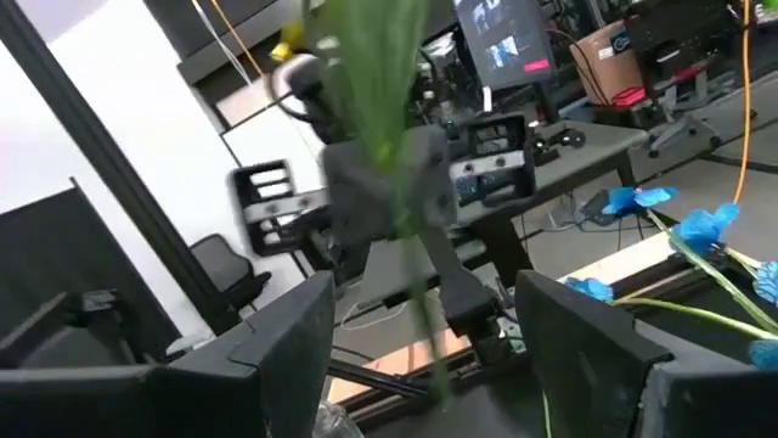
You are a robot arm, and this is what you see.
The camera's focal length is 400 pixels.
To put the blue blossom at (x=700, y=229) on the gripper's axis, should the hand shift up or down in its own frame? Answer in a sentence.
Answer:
To aim directly at the blue blossom at (x=700, y=229), the end effector must shift, in its own frame, down.
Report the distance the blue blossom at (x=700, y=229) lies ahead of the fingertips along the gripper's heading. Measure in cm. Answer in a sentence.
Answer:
The approach-axis offset between the TCP and the blue blossom at (x=700, y=229) is 9.4 centimetres.
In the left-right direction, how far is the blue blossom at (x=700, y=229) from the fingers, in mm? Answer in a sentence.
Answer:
The side offset from the fingertips to the blue blossom at (x=700, y=229) works out to 149 millimetres to the right.
